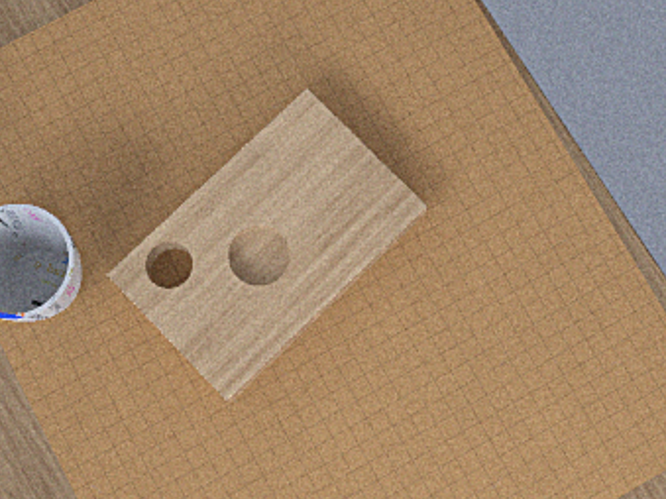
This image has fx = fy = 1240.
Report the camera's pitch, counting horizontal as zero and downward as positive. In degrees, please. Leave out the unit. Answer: 80
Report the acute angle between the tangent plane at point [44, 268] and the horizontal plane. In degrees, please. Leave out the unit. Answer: 0
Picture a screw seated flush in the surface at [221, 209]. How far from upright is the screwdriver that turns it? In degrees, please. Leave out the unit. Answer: 0
